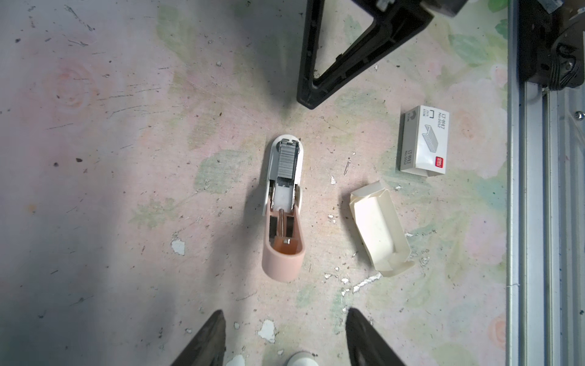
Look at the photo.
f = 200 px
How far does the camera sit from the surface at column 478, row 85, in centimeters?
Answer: Approximately 21.2 cm.
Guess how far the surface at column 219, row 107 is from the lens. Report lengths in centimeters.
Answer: Approximately 17.4 cm.
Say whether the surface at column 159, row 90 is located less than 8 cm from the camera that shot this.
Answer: No.
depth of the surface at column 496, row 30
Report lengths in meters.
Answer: Approximately 0.221 m.
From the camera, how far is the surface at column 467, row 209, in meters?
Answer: Approximately 0.199 m.
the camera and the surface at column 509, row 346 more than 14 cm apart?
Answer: Yes.
